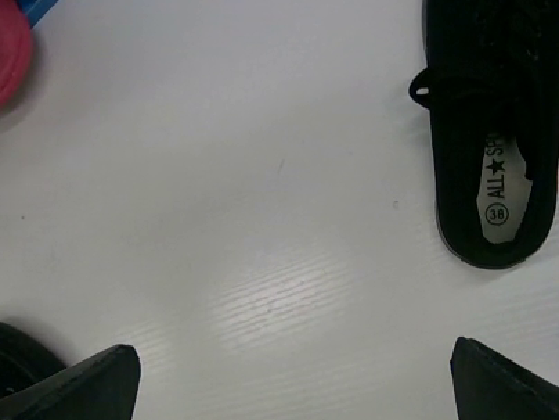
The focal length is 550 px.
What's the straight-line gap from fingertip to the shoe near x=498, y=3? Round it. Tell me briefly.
Close to 23 cm.
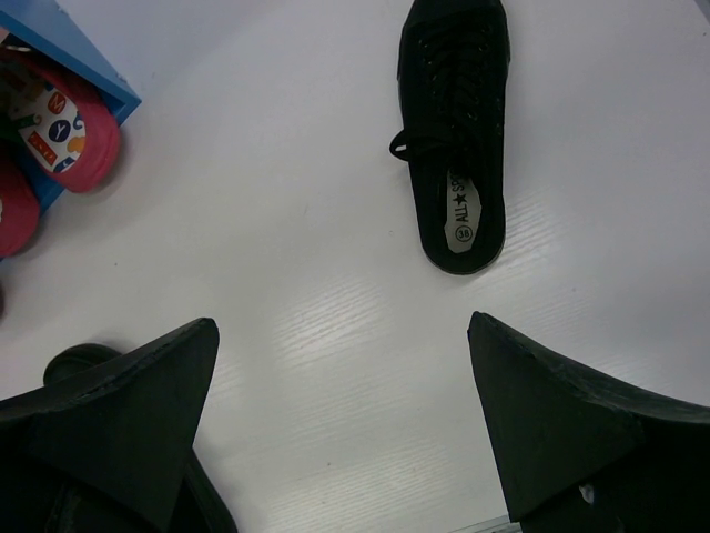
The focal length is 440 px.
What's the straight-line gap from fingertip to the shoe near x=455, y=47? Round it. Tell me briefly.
Close to 27 cm.
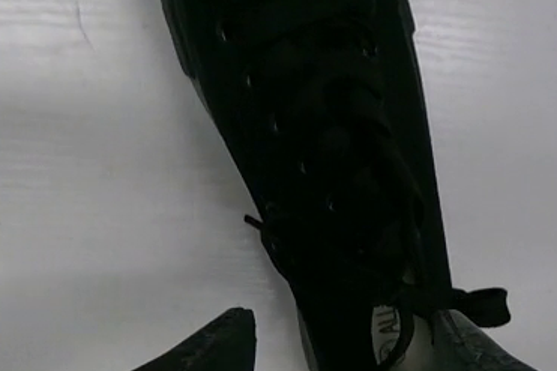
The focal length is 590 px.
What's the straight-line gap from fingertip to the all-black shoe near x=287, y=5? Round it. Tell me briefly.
Close to 11 cm.
